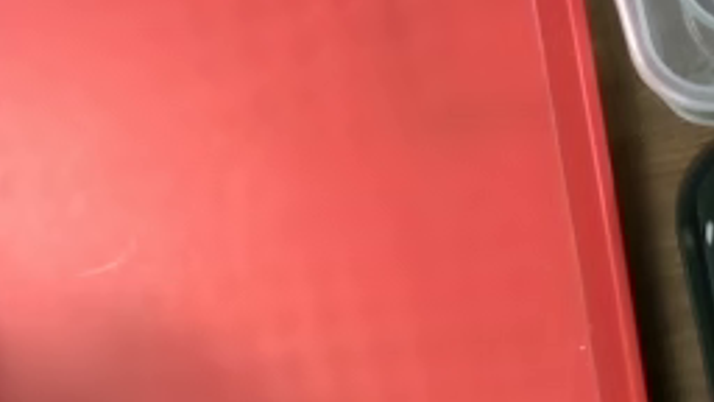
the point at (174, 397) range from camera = 35.4 centimeters
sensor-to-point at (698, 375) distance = 30.4 centimeters
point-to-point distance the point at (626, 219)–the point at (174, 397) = 18.5 centimeters
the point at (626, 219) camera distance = 30.6 centimeters
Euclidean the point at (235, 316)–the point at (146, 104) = 8.7 centimeters
